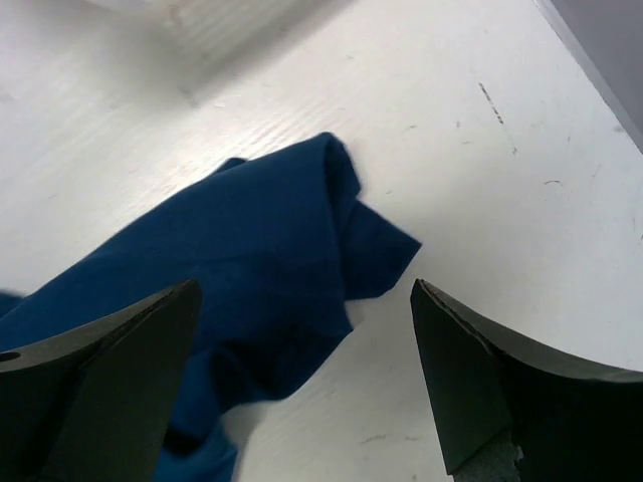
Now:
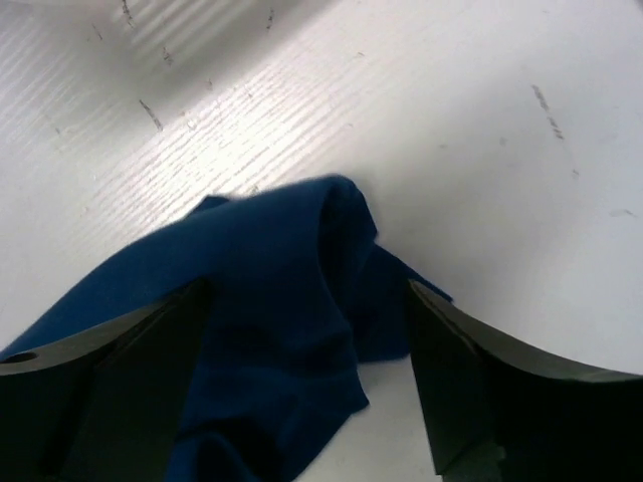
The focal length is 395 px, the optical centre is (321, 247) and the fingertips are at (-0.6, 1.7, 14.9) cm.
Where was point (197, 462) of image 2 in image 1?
[210, 366]
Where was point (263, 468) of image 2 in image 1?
[264, 379]
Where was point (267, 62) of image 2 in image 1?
[279, 61]
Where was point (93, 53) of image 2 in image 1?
[148, 50]
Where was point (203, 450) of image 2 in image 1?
[215, 359]
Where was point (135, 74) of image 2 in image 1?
[178, 67]
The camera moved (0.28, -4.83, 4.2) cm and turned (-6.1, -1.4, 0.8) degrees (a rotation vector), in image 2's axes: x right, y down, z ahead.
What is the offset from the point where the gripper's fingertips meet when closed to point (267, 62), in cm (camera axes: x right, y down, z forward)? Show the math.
In image 1: (279, 61)
Lens distortion: small
With the camera's turn undone = (279, 61) rotated by (6.1, 1.4, -0.8) degrees = (284, 8)
Shift in y = 8 − 62 = -54 px
Pixels from centre = 8 − 247 = -239 px
Depth = (focal length × move down − pixels from centre × move ahead) ÷ shift = (395 × (-4.83) − (-239) × 4.2) ÷ (-54) = (-1907.85 − (-1003.8)) ÷ (-54) = -904.05 ÷ (-54) = 16.7 cm
Right of the camera = (x − centre x) × depth ÷ focal length = (267 − 321) × 16.7 ÷ 395 = -2.3 cm
Down from the camera = (y − centre y) × depth ÷ focal length = (62 − 247) × 16.7 ÷ 395 = -7.8 cm
Offset = (right, down, depth) − fingertips = (-2.3, -7.8, 16.7) − (-0.6, 1.7, 14.9) = (-1.7, -9.5, 1.8) cm
Would the fingertips close on that exact spot? no
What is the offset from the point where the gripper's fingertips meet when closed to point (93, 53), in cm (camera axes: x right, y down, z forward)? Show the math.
In image 1: (148, 50)
Lens distortion: small
With the camera's turn undone = (148, 50) rotated by (6.1, 1.4, -0.8) degrees = (146, -1)
Shift in y = -1 − 53 = -54 px
Pixels from centre = -1 − 247 = -248 px
Depth = (focal length × move down − pixels from centre × move ahead) ÷ shift = (395 × (-4.83) − (-248) × 4.2) ÷ (-54) = (-1907.85 − (-1041.6)) ÷ (-54) = -866.25 ÷ (-54) = 16.0 cm
Right of the camera = (x − centre x) × depth ÷ focal length = (93 − 321) × 16.0 ÷ 395 = -9.2 cm
Down from the camera = (y − centre y) × depth ÷ focal length = (53 − 247) × 16.0 ÷ 395 = -7.9 cm
Offset = (right, down, depth) − fingertips = (-9.2, -7.9, 16.0) − (-0.6, 1.7, 14.9) = (-8.6, -9.6, 1.1) cm
Would the fingertips close on that exact spot? no
